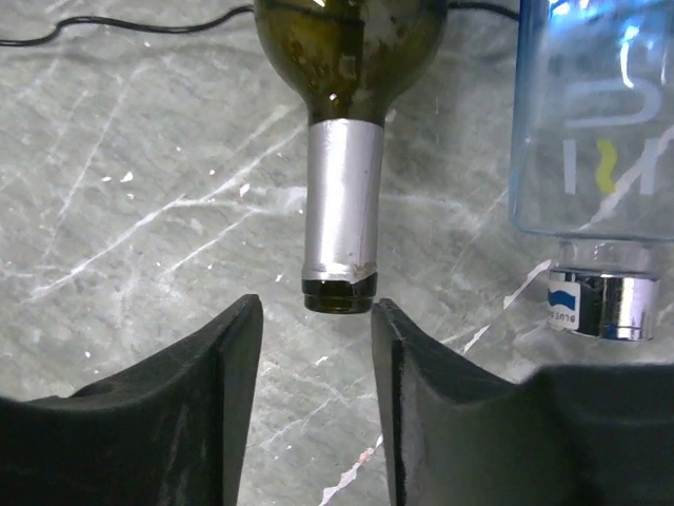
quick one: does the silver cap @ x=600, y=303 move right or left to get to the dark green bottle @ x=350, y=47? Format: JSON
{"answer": "left"}
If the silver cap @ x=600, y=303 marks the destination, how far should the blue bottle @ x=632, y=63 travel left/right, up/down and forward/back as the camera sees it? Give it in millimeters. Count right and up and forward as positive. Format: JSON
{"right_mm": -7, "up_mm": -76, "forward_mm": 5}
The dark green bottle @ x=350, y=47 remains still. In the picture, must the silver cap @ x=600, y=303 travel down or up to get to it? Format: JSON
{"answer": "up"}
